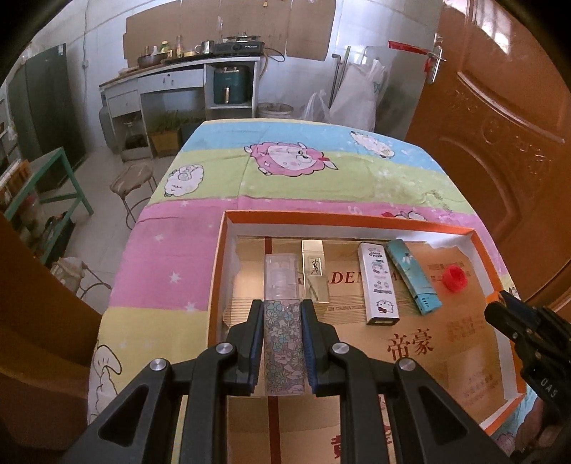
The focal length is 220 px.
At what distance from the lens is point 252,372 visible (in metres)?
0.072

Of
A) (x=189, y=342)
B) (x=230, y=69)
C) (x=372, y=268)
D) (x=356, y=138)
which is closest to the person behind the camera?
(x=189, y=342)

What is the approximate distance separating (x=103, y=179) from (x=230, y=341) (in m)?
1.983

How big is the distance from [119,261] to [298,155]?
1.065m

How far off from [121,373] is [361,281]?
0.693 feet

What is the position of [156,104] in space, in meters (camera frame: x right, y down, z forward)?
(-0.995, -1.132, 1.210)

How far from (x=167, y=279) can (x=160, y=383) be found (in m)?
0.124

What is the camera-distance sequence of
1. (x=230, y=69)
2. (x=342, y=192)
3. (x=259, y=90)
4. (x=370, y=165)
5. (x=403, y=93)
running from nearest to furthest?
(x=342, y=192) < (x=370, y=165) < (x=403, y=93) < (x=230, y=69) < (x=259, y=90)

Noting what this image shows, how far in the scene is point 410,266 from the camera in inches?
7.13

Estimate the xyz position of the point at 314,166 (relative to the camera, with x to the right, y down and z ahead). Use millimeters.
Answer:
(43, -117, 294)

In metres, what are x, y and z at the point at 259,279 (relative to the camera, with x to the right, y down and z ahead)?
(-0.019, 0.024, 0.175)

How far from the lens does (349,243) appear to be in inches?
8.10

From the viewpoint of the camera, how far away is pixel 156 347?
0.129 m

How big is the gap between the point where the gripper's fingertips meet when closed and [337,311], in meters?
0.054

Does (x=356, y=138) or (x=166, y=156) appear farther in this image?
(x=166, y=156)

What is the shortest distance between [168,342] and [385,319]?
16.3cm

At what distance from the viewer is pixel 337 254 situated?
197 mm

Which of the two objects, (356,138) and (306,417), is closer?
(306,417)

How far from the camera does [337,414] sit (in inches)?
4.49

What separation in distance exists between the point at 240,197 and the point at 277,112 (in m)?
1.502

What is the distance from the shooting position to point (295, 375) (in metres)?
0.097

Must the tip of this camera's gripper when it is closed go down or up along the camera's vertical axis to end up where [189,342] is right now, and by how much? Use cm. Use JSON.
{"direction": "down", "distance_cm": 3.2}

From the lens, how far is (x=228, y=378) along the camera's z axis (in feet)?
0.225

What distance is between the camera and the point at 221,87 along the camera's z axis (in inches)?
45.52

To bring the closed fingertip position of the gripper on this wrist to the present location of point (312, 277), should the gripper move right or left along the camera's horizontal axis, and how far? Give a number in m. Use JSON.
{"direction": "right", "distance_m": 0.021}

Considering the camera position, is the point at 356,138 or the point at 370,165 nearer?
the point at 370,165

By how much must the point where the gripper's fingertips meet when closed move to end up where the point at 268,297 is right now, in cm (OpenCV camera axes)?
(-0.8, -0.9, -1.4)
